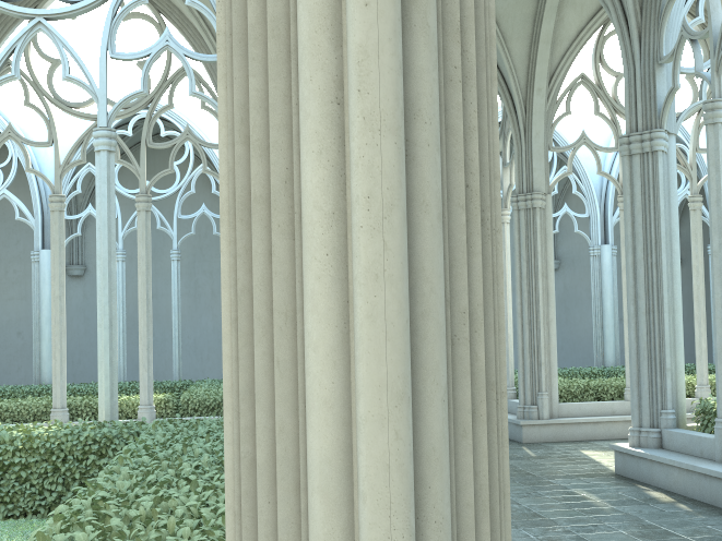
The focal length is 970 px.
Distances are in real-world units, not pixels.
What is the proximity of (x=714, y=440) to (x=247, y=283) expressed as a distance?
27.8 feet

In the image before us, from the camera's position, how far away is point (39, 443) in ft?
30.5

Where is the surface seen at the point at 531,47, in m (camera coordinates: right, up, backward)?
(2.76, 3.61, -15.67)

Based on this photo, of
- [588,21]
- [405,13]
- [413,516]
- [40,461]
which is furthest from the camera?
[588,21]

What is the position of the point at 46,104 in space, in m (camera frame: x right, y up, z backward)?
(-4.82, 2.55, -15.21)

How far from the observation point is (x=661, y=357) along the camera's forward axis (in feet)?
36.3

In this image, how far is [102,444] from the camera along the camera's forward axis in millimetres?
9385

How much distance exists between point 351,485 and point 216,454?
4732 mm

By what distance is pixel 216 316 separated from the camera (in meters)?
27.8

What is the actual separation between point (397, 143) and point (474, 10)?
1.75ft

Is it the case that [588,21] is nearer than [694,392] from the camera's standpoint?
Yes

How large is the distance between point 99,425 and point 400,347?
8.69 meters

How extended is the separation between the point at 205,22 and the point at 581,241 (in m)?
17.3

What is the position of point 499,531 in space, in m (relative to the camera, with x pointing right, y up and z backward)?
(0.34, -0.64, -2.35)

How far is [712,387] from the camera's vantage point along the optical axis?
16.6 metres

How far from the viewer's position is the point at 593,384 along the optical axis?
1659 cm

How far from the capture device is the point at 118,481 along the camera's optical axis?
16.6ft

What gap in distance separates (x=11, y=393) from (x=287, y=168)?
21205mm

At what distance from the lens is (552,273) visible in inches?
627

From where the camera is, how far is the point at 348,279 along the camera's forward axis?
2.18 metres

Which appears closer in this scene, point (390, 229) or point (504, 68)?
point (390, 229)

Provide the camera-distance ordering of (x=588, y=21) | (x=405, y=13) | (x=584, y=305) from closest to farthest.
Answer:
(x=405, y=13) < (x=588, y=21) < (x=584, y=305)

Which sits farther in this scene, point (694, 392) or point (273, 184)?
point (694, 392)
